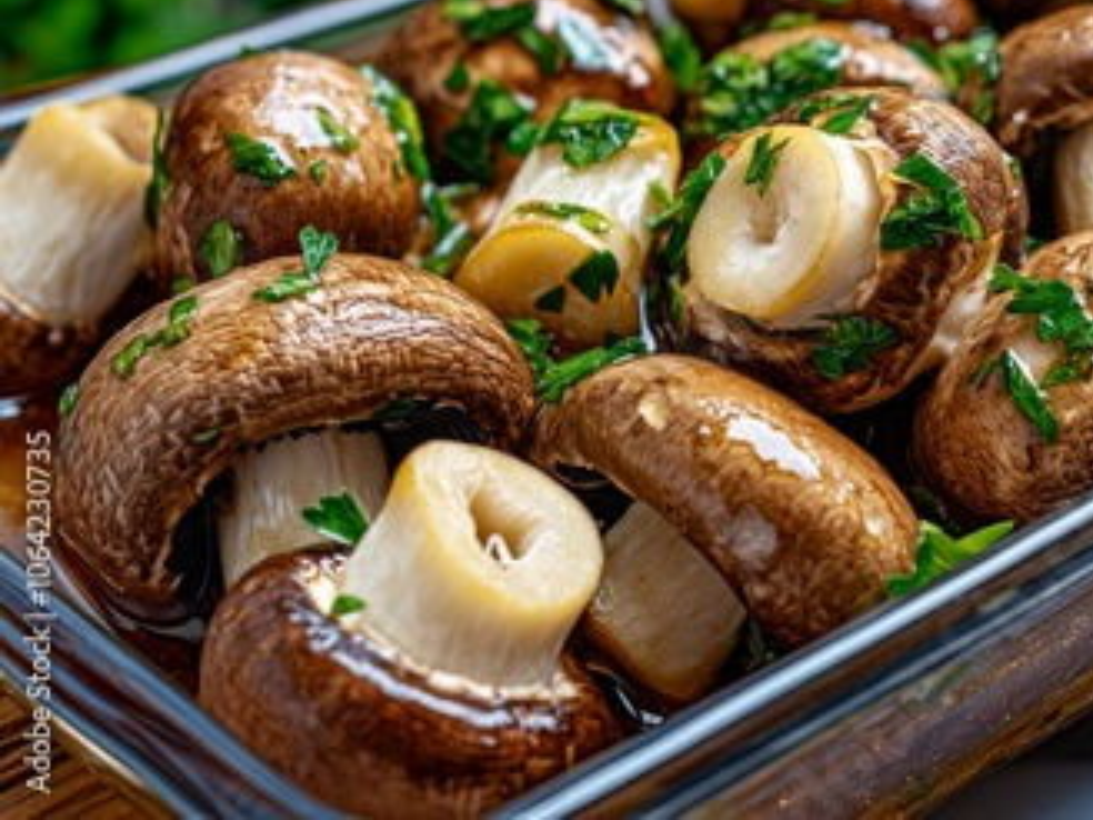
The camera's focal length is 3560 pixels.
Question: Range to the light mushroom stem located at column 474, row 568? Tell me briefly.
Answer: Approximately 0.298 metres.

Question: Please compute the straight-line distance between the marinated mushroom located at column 264, row 398 and the light mushroom stem located at column 474, row 568. Tell me briefly.
Answer: 0.028 metres or so.

Question: Where along the depth axis is the marinated mushroom located at column 264, row 398, counting from the camera? Answer in a sentence.
Answer: It's about 0.313 metres away.

Question: How far away from the viewer does the green herb flake located at column 944, row 555 sit? Tell me briefly.
Answer: Roughly 0.315 metres.

Question: Along the viewing direction, how far away is point column 464, row 335? Answer in a sentence.
Answer: I'd say 0.322 metres.

Question: what is distance of point column 894, row 18 to the camera
Answer in a sentence.
Answer: I'd estimate 0.398 metres.

Question: What distance is point column 361, row 161 from the camera at? Tell me briefly.
Answer: Somewhere near 0.356 metres.

Question: depth from camera for point column 1018, row 118
Answer in a sentence.
Answer: I'd say 0.363 metres.

